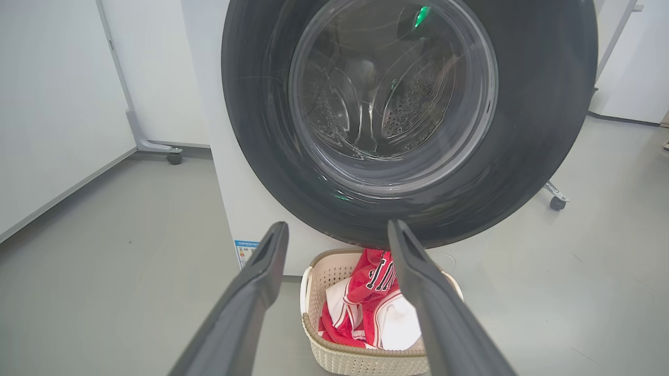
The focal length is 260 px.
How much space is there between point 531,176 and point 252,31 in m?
0.41

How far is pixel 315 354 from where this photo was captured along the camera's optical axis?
40.1 cm

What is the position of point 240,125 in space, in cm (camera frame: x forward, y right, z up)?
(40.1, -14.8, 9.1)

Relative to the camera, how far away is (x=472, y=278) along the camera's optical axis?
682 millimetres

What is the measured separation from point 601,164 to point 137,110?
96.04 inches

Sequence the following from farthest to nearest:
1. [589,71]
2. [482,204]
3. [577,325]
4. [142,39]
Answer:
[142,39] > [577,325] > [482,204] > [589,71]

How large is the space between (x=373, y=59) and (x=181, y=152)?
1.02 m

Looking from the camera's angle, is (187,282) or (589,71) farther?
(187,282)

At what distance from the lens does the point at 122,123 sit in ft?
3.03

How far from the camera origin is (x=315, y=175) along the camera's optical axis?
0.45 metres

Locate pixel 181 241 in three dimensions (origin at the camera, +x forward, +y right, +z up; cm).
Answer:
(72.0, -43.3, -16.4)

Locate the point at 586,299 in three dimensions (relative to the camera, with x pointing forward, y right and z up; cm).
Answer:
(65.4, 66.3, -30.6)

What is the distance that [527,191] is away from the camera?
0.34 m

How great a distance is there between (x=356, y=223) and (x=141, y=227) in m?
0.69

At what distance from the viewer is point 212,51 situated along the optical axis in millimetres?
373

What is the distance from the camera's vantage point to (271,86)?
39.0cm

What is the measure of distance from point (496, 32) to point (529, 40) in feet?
0.15

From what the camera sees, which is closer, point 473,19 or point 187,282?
point 473,19

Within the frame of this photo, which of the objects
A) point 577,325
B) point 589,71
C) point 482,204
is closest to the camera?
point 589,71

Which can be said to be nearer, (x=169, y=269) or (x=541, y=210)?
(x=169, y=269)

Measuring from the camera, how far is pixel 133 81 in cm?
92.5

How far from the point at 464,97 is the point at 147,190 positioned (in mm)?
1028

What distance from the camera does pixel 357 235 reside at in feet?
1.48
